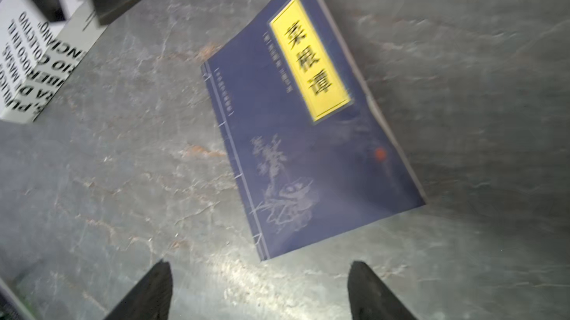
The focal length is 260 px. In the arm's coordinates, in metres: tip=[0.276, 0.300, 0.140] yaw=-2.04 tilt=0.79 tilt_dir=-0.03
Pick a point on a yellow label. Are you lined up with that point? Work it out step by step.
Yellow label: pixel (321, 86)
Spot straight below the gripper: (317, 231)
Error right in the image ≈ 0.011 m
Error up in the image ≈ 0.104 m
Image right, in the arm's axes = (cos(yaw), sin(yaw)) = (cos(-2.04), sin(-2.04)) = (-0.452, -0.892)
Image up, in the arm's axes = (-sin(yaw), cos(yaw)) = (0.892, -0.452)
Move = error right × image right + error up × image up = 0.011 × (-0.452, -0.892) + 0.104 × (0.892, -0.452) = (0.088, -0.057) m
Goal = tip + move = (0.276, 0.300) + (0.088, -0.057) = (0.364, 0.243) m
Length of the move = √(0.088² + (-0.057)²) = 0.105 m
Lined up (within 0.02 m)? 0.105 ≥ 0.02, so no
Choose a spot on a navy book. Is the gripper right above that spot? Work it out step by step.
Navy book: pixel (323, 174)
Spot straight below the gripper: (317, 231)
Error right in the image ≈ 0.007 m
Error up in the image ≈ 0.041 m
Image right, in the arm's axes = (cos(yaw), sin(yaw)) = (cos(-2.04), sin(-2.04)) = (-0.452, -0.892)
Image up, in the arm's axes = (-sin(yaw), cos(yaw)) = (0.892, -0.452)
Move = error right × image right + error up × image up = 0.007 × (-0.452, -0.892) + 0.041 × (0.892, -0.452) = (0.033, -0.025) m
Goal = tip + move = (0.276, 0.300) + (0.033, -0.025) = (0.309, 0.275) m
Length of the move = √(0.033² + (-0.025)²) = 0.041 m
Lined up (within 0.02 m)? 0.041 ≥ 0.02, so no
